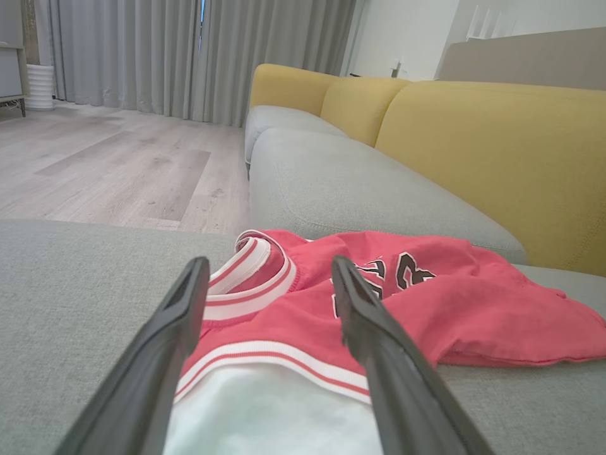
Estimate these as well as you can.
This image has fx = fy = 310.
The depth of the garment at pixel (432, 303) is 0.8 ft.
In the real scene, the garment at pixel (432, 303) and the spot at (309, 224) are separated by 1.1 ft, point to point.
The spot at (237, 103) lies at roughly 11.0 ft from the camera.
